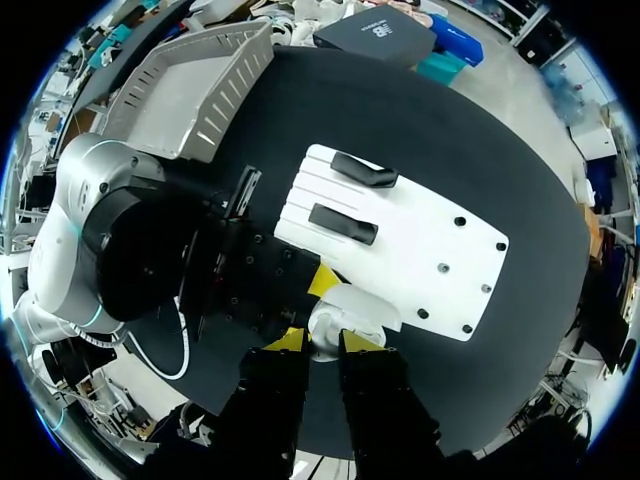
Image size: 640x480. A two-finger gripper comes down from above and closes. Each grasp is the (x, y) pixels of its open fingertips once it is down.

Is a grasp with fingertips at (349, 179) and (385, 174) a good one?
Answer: No

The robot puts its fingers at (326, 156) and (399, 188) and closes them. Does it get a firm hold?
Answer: Yes

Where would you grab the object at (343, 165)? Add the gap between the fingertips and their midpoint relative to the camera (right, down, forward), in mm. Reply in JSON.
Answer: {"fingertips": [[354, 192], [368, 158]], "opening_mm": 42, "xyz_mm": [41, -83, 218]}

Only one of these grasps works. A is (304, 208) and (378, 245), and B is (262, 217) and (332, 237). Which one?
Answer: A

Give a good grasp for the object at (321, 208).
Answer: [[335, 243], [349, 206]]

